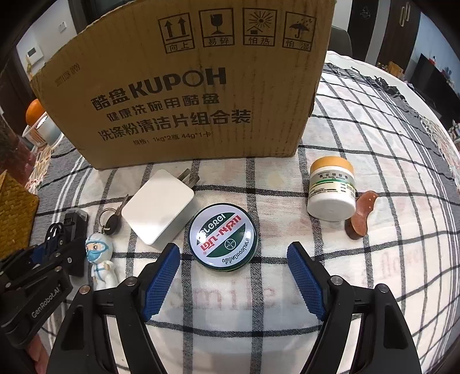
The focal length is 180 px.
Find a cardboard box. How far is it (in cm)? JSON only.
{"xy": [183, 86], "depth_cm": 9.0}
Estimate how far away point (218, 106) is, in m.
0.107
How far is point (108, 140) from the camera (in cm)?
12.6
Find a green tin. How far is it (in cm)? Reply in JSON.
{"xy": [222, 237], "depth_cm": 11.5}
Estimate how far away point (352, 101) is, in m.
0.219
